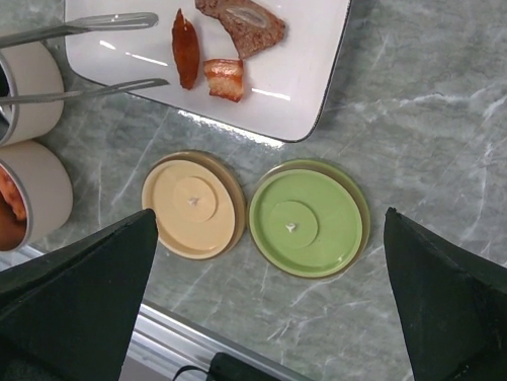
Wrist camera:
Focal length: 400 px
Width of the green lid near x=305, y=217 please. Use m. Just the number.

0.104

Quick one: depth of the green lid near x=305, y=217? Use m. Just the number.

0.362

